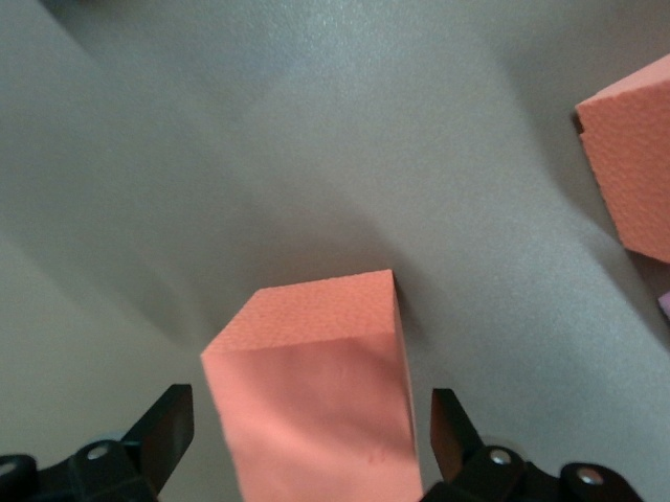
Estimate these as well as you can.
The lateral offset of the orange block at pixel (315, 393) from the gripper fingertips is 0.004 meters to the right.
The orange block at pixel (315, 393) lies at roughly 0.119 meters from the camera.
